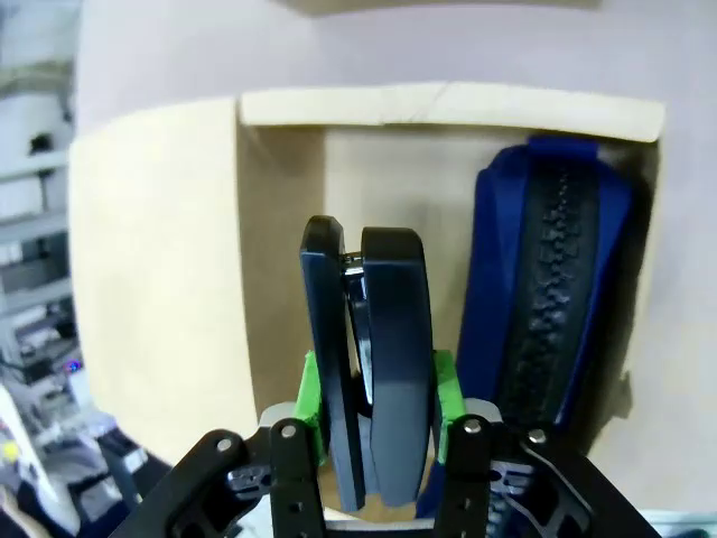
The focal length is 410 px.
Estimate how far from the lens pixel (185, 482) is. Close to 8.7 cm.
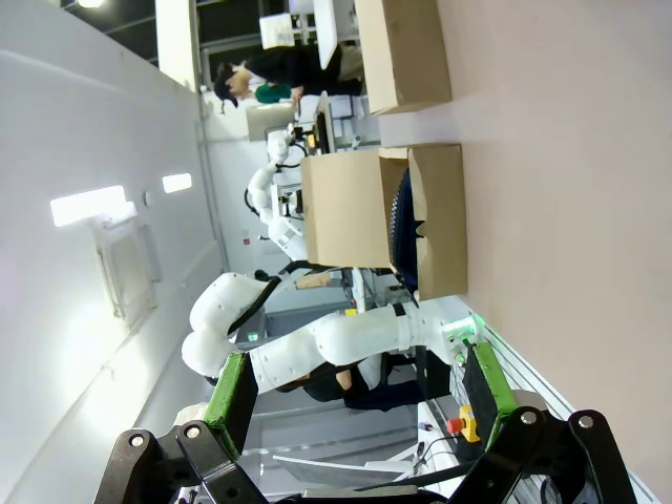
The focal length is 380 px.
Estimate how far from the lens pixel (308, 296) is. Close to 489.9 cm.
